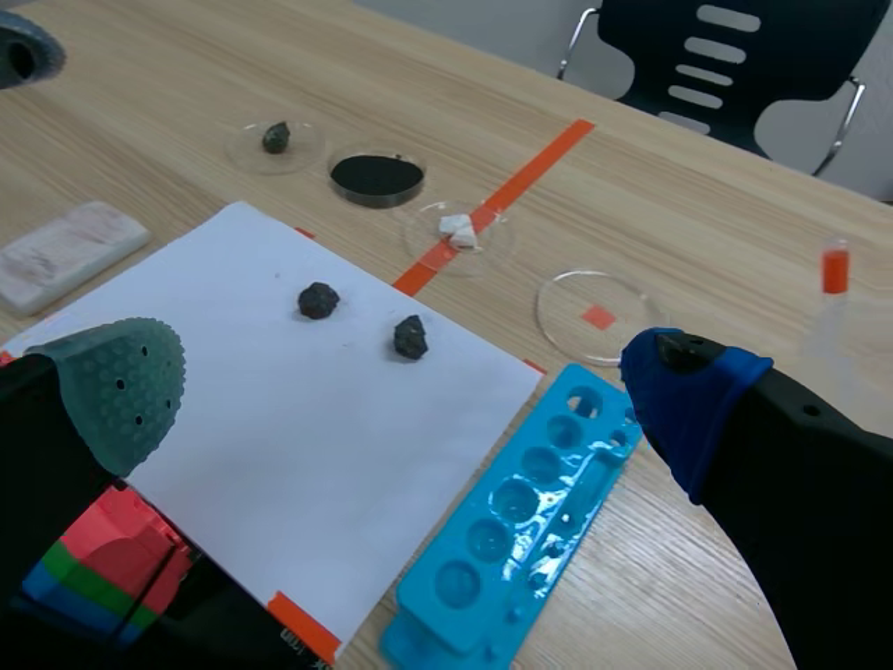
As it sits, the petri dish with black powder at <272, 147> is 20 mm tall.
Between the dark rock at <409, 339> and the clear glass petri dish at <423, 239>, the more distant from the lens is the clear glass petri dish.
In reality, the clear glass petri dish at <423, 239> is 93 mm wide.
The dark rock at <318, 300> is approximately 26 mm in width.
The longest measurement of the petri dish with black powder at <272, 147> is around 91 mm.
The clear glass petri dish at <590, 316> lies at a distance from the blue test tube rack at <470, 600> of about 250 mm.
